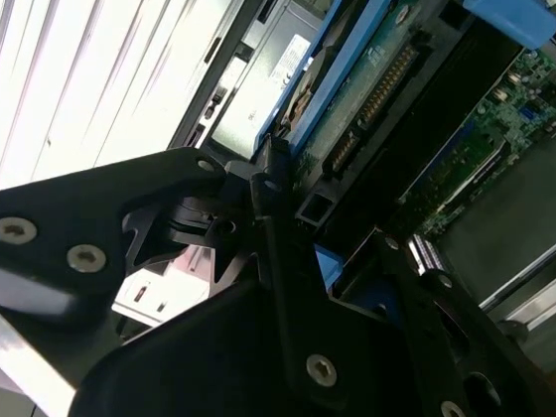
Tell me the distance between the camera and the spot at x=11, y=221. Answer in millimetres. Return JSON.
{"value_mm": 68}
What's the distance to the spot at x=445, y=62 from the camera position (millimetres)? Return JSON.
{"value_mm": 102}
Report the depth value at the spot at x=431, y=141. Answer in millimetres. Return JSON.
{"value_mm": 113}
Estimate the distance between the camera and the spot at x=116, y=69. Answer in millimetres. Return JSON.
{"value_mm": 444}
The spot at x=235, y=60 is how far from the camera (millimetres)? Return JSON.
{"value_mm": 271}
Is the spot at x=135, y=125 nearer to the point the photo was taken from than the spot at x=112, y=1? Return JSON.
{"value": false}
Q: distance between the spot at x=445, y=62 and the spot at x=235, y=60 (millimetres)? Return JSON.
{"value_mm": 196}
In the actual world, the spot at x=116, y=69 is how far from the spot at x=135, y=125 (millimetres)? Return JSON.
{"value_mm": 68}
